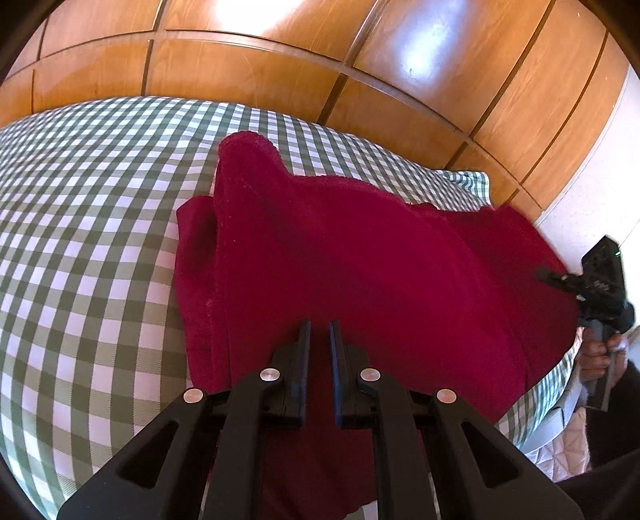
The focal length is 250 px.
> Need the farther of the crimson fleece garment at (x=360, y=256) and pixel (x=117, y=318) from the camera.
the crimson fleece garment at (x=360, y=256)
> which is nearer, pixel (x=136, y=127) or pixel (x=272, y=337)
pixel (x=272, y=337)
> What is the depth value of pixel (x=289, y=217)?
6.1 inches
